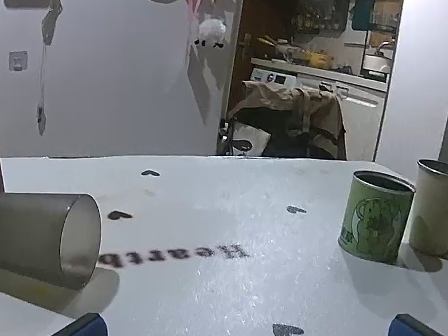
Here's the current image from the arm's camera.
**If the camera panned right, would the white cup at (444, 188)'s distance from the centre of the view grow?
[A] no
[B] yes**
[A] no

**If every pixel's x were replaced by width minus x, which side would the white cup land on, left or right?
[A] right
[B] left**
[B] left

